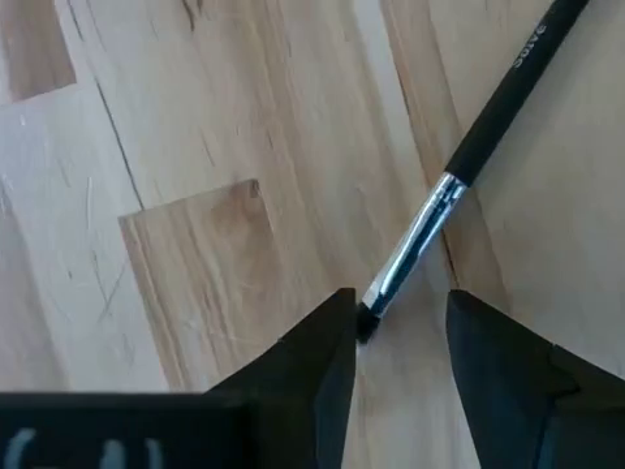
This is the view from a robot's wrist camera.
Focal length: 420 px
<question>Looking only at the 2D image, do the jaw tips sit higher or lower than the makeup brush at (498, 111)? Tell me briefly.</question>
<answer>In the 2D image, the jaw tips appear lower than the makeup brush at (498, 111).</answer>
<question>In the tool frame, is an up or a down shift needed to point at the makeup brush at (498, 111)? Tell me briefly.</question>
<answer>You'd move up.</answer>
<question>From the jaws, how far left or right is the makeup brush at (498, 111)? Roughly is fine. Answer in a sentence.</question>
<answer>The off-center distance of the makeup brush at (498, 111) from the gripper centerline is 0.02 meters right.</answer>
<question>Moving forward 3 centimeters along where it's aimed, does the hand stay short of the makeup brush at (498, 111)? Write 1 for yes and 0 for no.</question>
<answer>0</answer>
